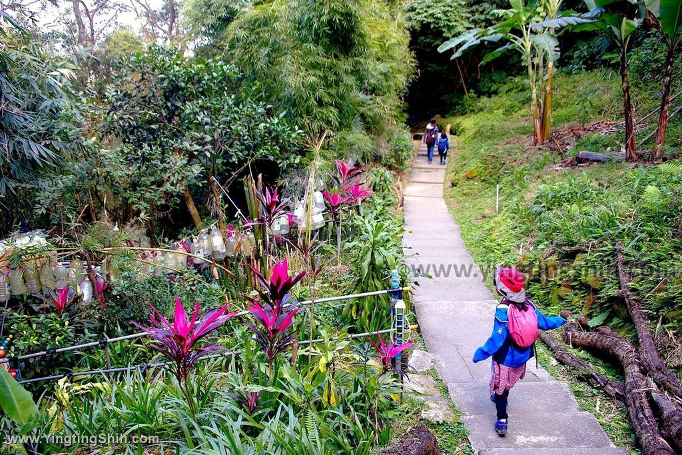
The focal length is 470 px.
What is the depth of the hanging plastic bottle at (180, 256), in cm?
517.6
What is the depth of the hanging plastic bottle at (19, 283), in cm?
402.0
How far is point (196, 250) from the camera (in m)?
5.48
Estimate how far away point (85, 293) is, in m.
4.63
